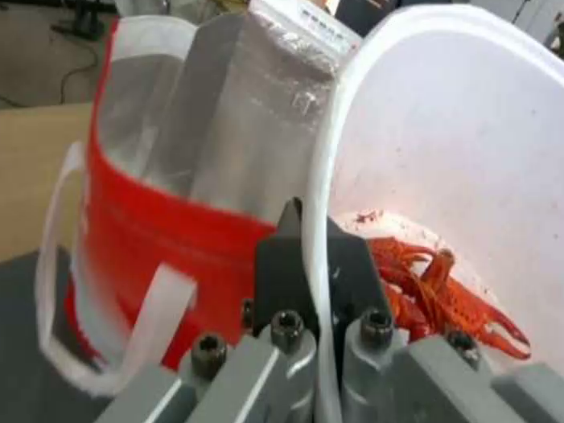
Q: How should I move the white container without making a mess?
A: Keep it upright and hold it steady so that nothing inside spills out.
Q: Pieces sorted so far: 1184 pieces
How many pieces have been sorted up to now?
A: 1184 pieces
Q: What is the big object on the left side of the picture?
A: It is a red bag with a shiny silver lining and a white strap handle.
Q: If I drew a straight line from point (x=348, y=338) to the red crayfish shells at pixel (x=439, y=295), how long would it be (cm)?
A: 13.5 centimeters
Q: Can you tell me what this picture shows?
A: A gripper is at the rim of a white container with red crayfish pieces inside, next to an open red bag with a silvery lining.
